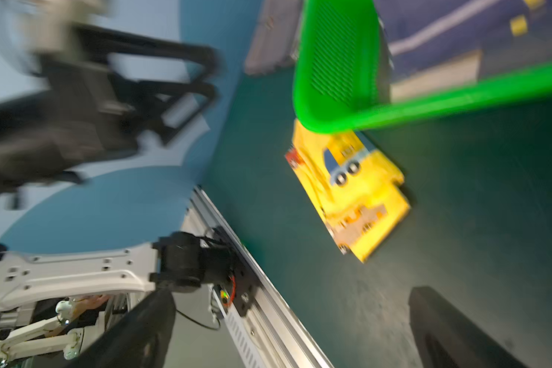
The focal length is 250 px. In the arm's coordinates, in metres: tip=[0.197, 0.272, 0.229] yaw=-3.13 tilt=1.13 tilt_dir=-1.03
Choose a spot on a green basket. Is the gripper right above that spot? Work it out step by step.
Green basket: pixel (343, 59)
Going straight down, the gripper lands at: (462, 301)
Gap right in the picture ≈ -0.064 m
Gap up in the picture ≈ 0.299 m
Picture right, in the arm's axes = (cos(yaw), sin(yaw)) = (cos(-3.13), sin(-3.13)) = (-1.000, -0.012)
Picture up, in the arm's axes = (-sin(yaw), cos(yaw)) = (0.012, -1.000)
Move = gap right × picture right + gap up × picture up = -0.064 × (-1.000, -0.012) + 0.299 × (0.012, -1.000) = (0.068, -0.298) m
Target = tip + move = (0.197, 0.272) + (0.068, -0.298) = (0.265, -0.026) m
Length of the move = √(0.068² + (-0.298)²) = 0.306 m
Lined up (within 0.02 m)? 0.306 ≥ 0.02, so no
